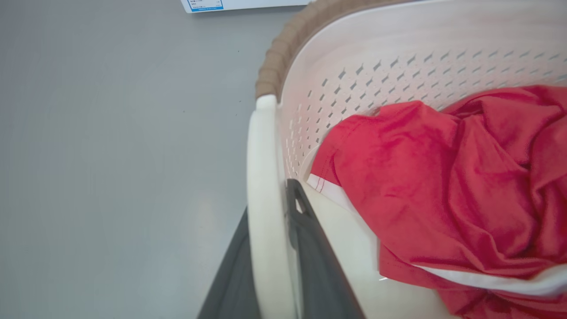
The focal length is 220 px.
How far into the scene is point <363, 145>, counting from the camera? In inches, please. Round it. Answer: 8 inches
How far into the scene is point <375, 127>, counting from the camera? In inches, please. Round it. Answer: 8 inches
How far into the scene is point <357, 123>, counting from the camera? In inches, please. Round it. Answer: 8 inches
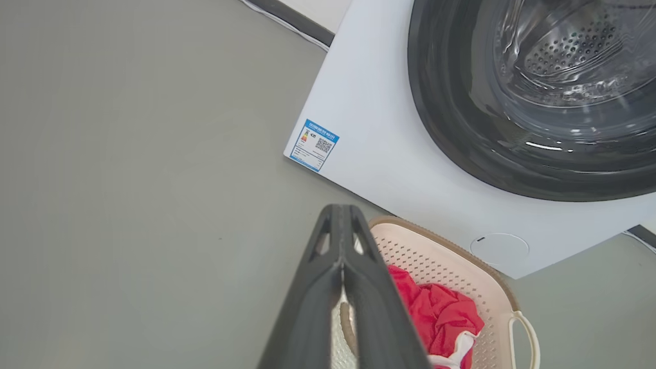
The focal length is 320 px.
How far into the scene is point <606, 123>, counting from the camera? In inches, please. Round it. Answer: 18 inches
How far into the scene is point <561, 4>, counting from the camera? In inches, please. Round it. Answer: 16 inches
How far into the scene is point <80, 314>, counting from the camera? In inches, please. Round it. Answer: 16 inches
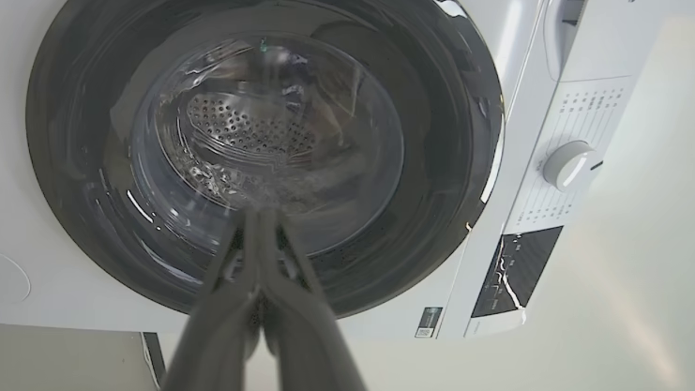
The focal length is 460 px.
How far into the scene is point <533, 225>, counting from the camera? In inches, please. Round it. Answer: 27 inches
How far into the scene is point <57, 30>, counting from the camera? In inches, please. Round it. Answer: 16 inches
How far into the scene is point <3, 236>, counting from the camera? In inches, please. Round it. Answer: 22 inches
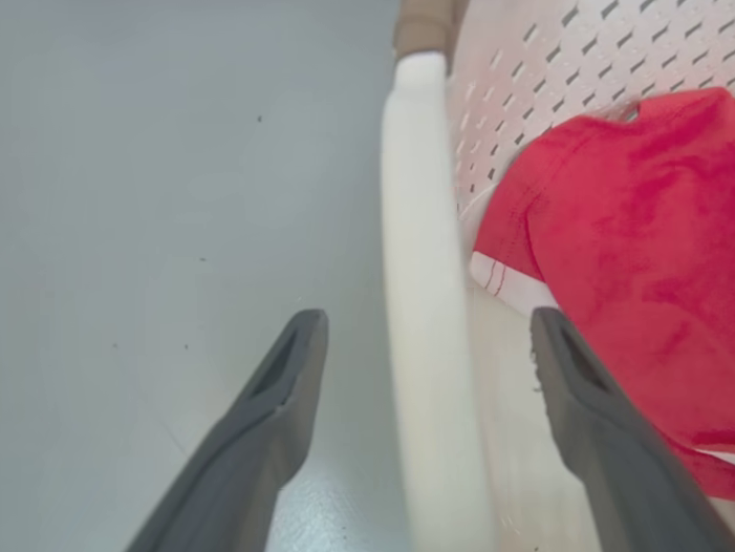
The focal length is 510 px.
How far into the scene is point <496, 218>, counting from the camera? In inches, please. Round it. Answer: 8 inches
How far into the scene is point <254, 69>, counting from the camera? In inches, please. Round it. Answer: 10 inches
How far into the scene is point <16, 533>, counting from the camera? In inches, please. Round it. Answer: 9 inches
